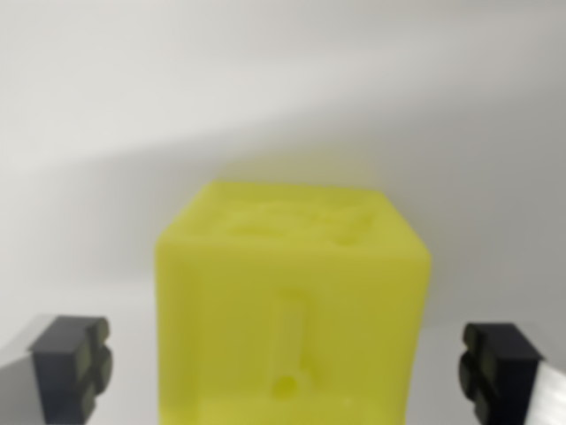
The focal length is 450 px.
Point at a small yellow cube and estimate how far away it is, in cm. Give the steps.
Pixel: (292, 287)
Endpoints: (157, 303), (424, 303)
Size in the image = 424 − 157 = 267 px
Physical size ≈ 5.4 cm
Distance = focal length × physical size ÷ size in the image = 450 × 5.4 ÷ 267 = 9.1 cm
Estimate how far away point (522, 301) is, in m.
0.15
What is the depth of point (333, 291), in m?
0.09
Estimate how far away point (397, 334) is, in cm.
9.2
